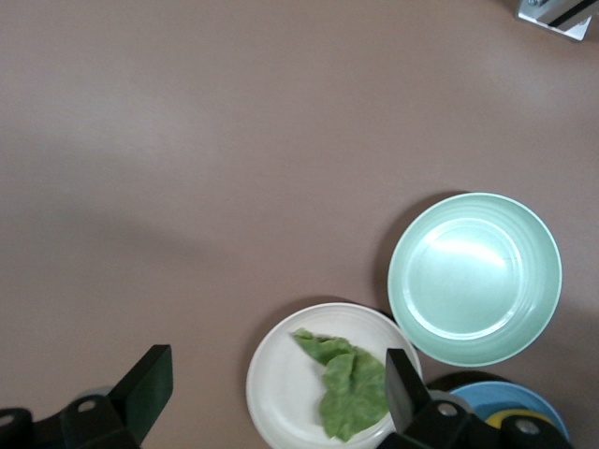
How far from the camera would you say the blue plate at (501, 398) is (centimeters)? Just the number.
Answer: 42.0
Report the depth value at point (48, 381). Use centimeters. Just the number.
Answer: 42.4
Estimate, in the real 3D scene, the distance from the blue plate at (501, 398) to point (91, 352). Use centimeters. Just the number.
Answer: 48.4
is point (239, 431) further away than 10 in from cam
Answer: yes
